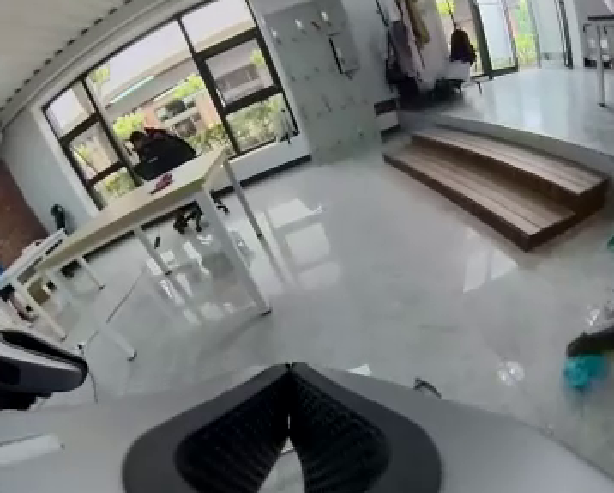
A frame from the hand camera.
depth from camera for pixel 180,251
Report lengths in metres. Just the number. 2.35
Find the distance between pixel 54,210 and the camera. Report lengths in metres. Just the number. 2.85
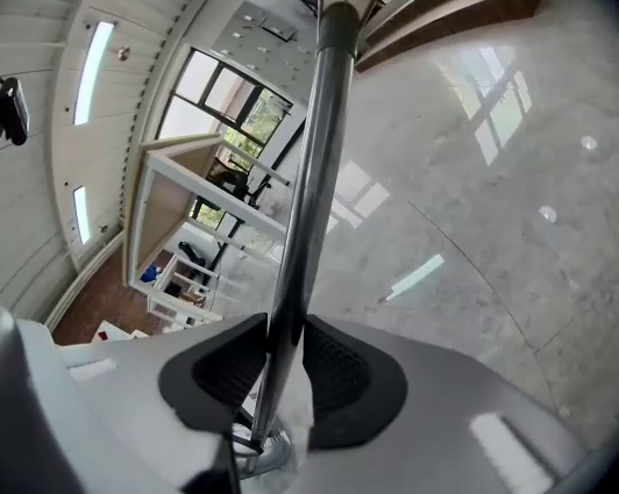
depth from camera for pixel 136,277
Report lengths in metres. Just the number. 0.82
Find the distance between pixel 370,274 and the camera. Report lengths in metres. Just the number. 0.40
